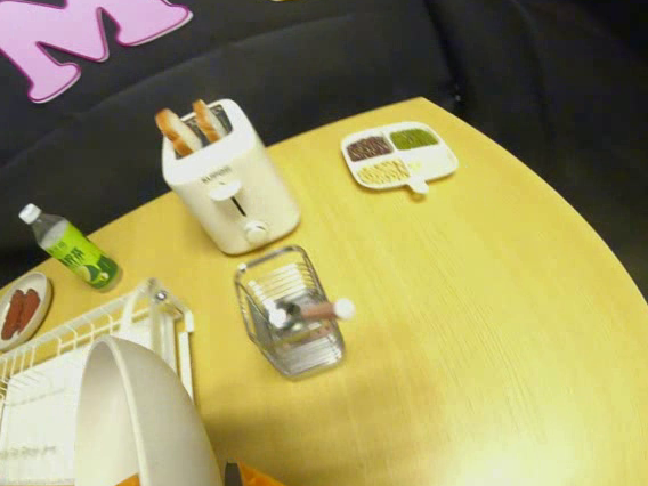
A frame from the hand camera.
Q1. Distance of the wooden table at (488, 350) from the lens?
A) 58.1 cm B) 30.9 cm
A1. B) 30.9 cm

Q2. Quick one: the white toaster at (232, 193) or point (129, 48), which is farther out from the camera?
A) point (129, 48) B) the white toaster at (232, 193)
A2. A) point (129, 48)

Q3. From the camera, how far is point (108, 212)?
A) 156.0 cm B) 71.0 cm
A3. B) 71.0 cm

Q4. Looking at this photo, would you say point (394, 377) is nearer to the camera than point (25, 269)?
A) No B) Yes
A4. B) Yes

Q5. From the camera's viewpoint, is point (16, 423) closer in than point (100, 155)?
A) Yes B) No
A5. A) Yes

